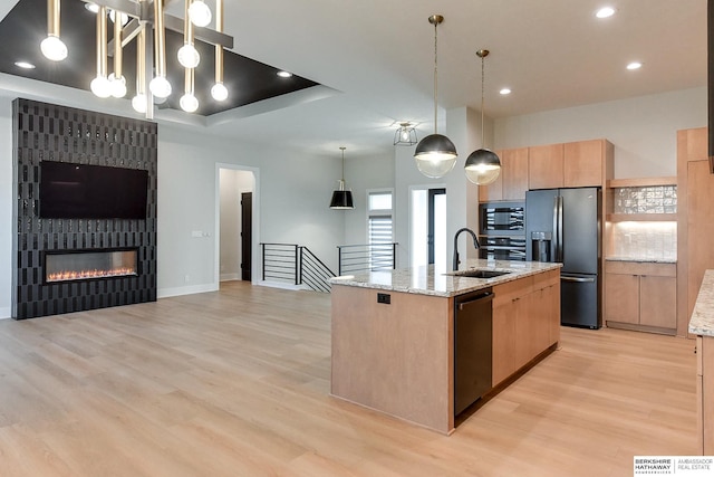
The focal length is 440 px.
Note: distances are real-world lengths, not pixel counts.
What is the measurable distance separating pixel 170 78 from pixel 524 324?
5212 millimetres

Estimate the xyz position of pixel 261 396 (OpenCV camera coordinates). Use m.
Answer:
(-0.72, 1.19, 3.30)

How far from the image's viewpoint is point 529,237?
5941 mm

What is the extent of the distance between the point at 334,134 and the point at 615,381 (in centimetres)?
621

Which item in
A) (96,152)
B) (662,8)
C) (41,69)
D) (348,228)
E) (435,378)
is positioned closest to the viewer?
(435,378)

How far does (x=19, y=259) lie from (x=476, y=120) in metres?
6.65

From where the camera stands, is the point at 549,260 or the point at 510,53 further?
the point at 549,260

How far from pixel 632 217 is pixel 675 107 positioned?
1.43 m

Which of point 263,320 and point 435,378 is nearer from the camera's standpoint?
point 435,378

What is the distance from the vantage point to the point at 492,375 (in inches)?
127

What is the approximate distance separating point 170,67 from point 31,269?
11.1ft

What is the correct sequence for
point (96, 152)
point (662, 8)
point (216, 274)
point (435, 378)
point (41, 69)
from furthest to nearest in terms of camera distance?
point (216, 274), point (96, 152), point (41, 69), point (662, 8), point (435, 378)

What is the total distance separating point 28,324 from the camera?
5652 mm

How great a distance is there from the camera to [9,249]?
599 centimetres

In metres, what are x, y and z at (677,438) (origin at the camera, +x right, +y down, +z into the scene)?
(1.93, 1.20, 2.64)

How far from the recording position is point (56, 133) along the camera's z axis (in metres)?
6.22

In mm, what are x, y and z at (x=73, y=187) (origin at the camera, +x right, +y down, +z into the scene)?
(-4112, -743, 6352)

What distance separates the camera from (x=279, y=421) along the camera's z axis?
9.39ft

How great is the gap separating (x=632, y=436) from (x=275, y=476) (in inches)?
84.4

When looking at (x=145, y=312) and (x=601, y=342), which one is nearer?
(x=601, y=342)

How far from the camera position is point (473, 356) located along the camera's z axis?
116 inches

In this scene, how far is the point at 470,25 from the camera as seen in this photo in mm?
3730

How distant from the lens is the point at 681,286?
5082 mm
